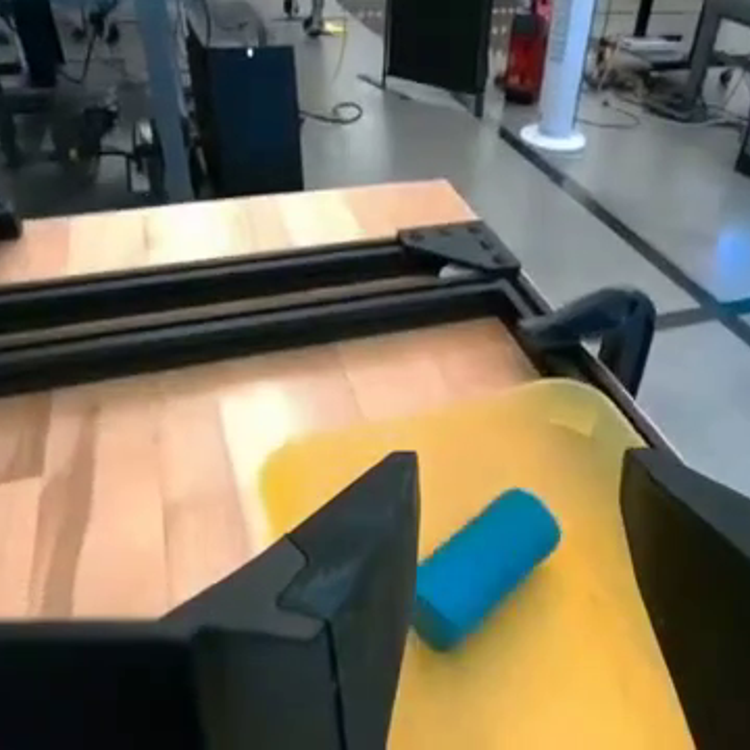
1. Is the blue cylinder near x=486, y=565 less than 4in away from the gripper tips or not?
Nope.
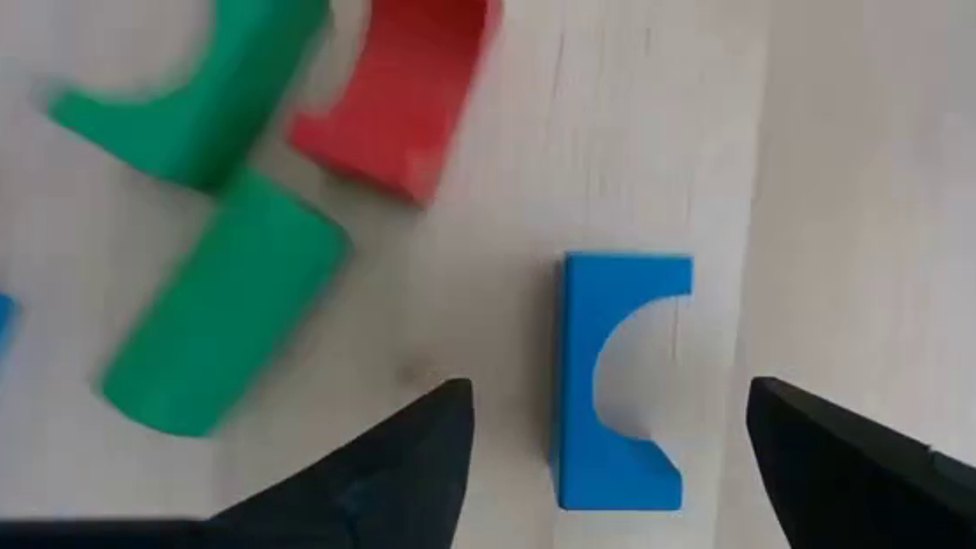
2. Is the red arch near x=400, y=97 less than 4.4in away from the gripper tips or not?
Yep.
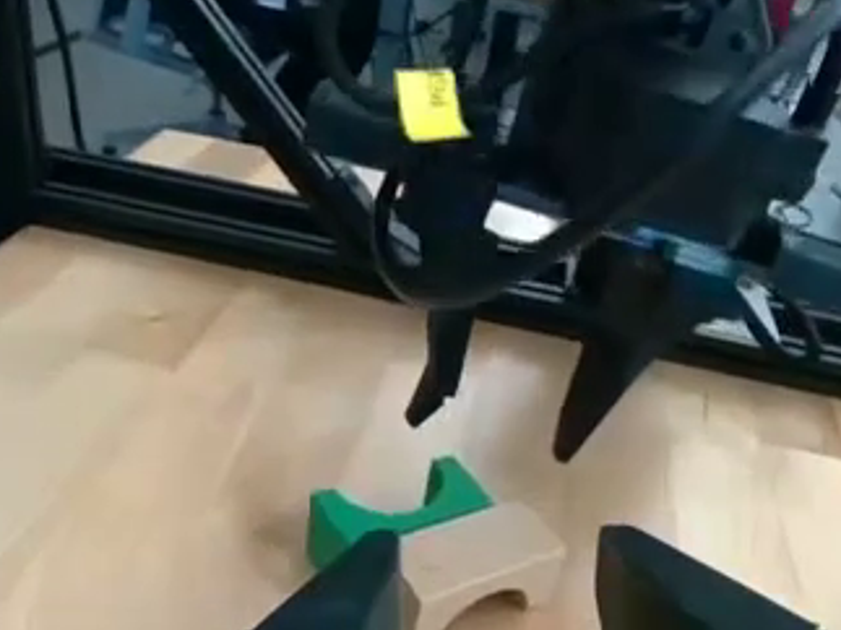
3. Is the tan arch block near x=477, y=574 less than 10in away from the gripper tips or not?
Yep.
